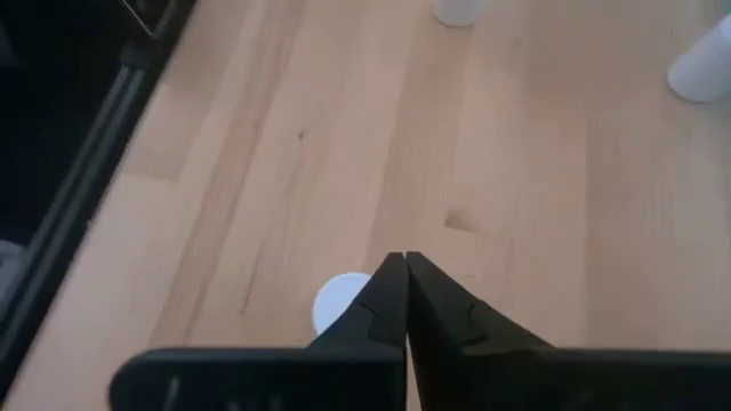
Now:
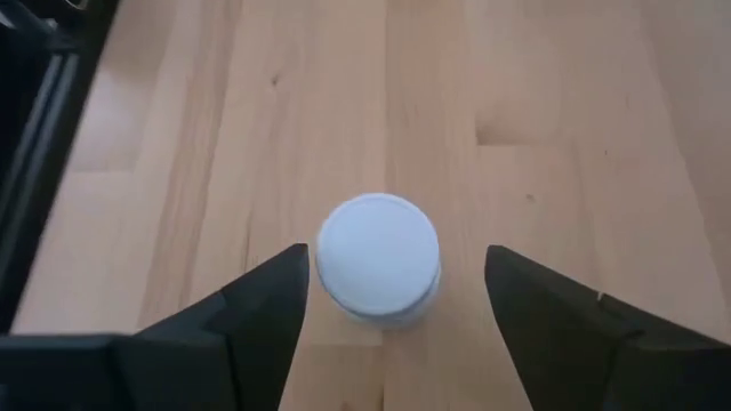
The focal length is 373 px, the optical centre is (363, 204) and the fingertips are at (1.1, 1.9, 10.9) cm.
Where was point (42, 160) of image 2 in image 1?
[102, 158]
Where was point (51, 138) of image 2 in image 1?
[112, 141]
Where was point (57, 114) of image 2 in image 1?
[119, 121]
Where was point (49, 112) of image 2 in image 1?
[113, 118]
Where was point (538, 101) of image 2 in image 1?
[498, 200]
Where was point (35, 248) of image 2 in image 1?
[84, 232]
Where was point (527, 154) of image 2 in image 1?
[478, 241]
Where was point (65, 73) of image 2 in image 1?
[131, 86]
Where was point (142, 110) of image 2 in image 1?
[189, 134]
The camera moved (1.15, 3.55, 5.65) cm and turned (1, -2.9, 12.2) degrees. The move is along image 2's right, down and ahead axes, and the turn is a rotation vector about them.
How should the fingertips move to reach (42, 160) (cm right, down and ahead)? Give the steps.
Same point in image 1: (102, 158)
Lens distortion: small
Corrected for the turn = (102, 158) rotated by (-1, 2.9, -12.2) degrees = (126, 218)
Parallax in x = 126 - 42 = 84 px
Pixels from centre = 126 - 363 = -237 px
Depth = (focal length · move right - pixels from centre · move ahead) / parallax = (373 · 1.15 - (-237) · 5.65) / 84 = (428.95 - (-1339.05)) / 84 = 1768 / 84 = 21.0 cm
Right of the camera ≈ -18.3 cm
Down from the camera ≈ -2.5 cm
From the fingertips = (right, down, depth) - fingertips = (-18.3, -2.5, 21.0) - (1.1, 1.9, 10.9) = (-19.4, -4.4, 10.1) cm
Would closing now pinch that exact spot? no
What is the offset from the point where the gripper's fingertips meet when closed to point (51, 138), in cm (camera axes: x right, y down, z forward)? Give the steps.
Same point in image 1: (112, 141)
Lens distortion: small
Corrected for the turn = (112, 141) rotated by (-1, 2.9, -12.2) degrees = (132, 200)
Parallax in x = 132 - 51 = 81 px
Pixels from centre = 132 - 363 = -231 px
Depth = (focal length · move right - pixels from centre · move ahead) / parallax = (373 · 1.15 - (-231) · 5.65) / 81 = (428.95 - (-1305.15)) / 81 = 1734.1 / 81 = 21.4 cm
Right of the camera ≈ -18.1 cm
Down from the camera ≈ -3.8 cm
From the fingertips = (right, down, depth) - fingertips = (-18.1, -3.8, 21.4) - (1.1, 1.9, 10.9) = (-19.2, -5.7, 10.5) cm
Would closing now pinch that exact spot? no
